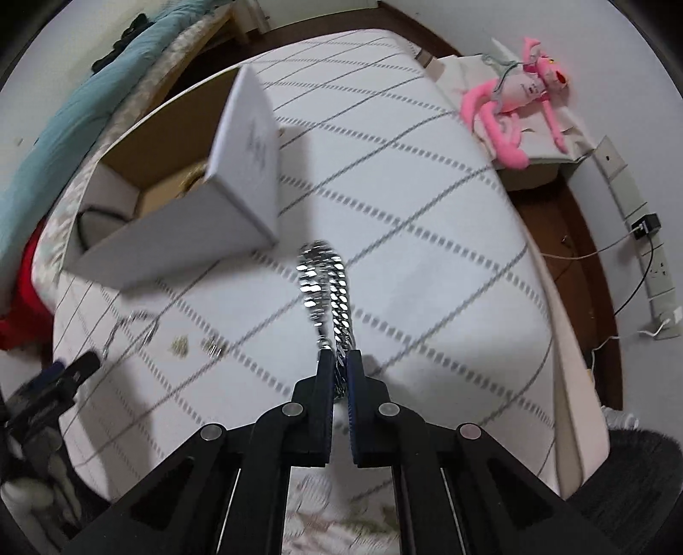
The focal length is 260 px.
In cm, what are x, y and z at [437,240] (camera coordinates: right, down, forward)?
(5.5, -2.8, 13.9)

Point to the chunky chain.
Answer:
(325,281)

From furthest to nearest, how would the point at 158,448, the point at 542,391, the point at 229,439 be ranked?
the point at 158,448, the point at 542,391, the point at 229,439

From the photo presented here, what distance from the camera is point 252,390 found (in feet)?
0.459

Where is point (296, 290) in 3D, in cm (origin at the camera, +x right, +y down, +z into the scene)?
(-2.4, 0.0, 15.0)

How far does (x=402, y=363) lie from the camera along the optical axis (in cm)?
12.8

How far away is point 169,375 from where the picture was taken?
154 mm

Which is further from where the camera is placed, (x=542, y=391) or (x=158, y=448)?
(x=158, y=448)

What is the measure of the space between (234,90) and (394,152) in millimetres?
112

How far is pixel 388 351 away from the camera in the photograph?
0.430 ft

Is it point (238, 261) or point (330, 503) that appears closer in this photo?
point (330, 503)

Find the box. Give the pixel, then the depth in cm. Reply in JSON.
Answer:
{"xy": [179, 252], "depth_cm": 14.4}

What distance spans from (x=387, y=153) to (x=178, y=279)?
0.577 feet

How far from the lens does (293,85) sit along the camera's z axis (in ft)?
0.685

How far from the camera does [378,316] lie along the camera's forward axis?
0.136 m

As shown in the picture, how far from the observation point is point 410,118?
0.166m

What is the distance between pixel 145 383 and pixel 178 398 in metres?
0.042

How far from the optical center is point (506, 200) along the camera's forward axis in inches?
5.50

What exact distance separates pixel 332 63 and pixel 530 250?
271 mm
